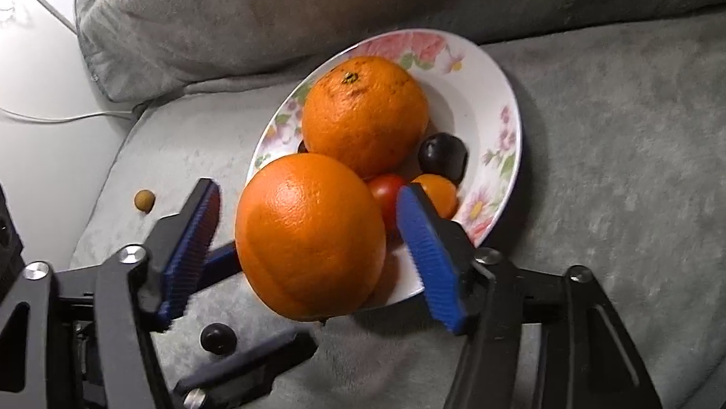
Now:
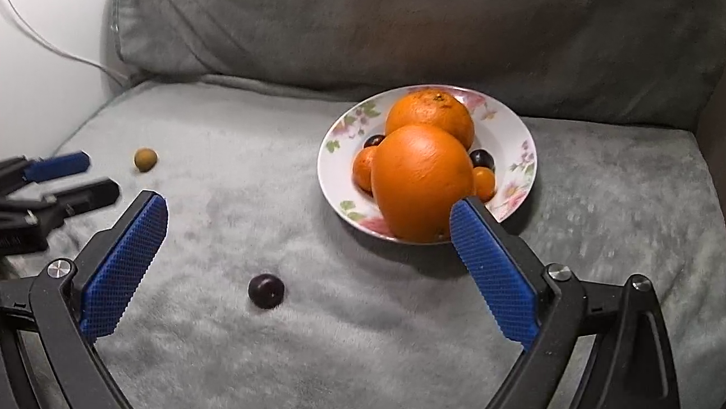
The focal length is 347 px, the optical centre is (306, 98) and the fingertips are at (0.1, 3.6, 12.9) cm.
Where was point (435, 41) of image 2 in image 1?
out of view
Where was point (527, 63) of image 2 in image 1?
out of view
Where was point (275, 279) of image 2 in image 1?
[223, 329]
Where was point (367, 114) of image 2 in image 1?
[302, 105]
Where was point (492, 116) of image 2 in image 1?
[458, 65]
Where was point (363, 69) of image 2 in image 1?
[292, 45]
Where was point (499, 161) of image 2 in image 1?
[472, 145]
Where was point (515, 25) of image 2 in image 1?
out of view
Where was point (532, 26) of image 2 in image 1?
out of view
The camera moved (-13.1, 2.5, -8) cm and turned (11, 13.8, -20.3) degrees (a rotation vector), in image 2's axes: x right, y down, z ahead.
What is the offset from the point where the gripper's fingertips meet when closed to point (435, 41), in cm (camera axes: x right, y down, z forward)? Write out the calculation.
In image 1: out of view, so can't triangulate
Depth by eye: about 30.4 cm
Right of the camera: about 12.0 cm
Down from the camera: about -5.3 cm
From the fingertips = (right, down, depth) - fingertips = (12.0, -5.3, 30.4) - (0.1, 3.6, 12.9) = (11.9, -8.9, 17.5) cm
Is that point where the fingertips would close? no
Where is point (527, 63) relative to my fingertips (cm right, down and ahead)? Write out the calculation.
In image 1: out of view, so can't triangulate
Depth by eye: about 27.7 cm
Right of the camera: about 20.7 cm
Down from the camera: about -3.3 cm
From the fingertips = (right, down, depth) - fingertips = (20.7, -3.3, 27.7) - (0.1, 3.6, 12.9) = (20.6, -6.9, 14.8) cm
Is that point where the fingertips would close? no
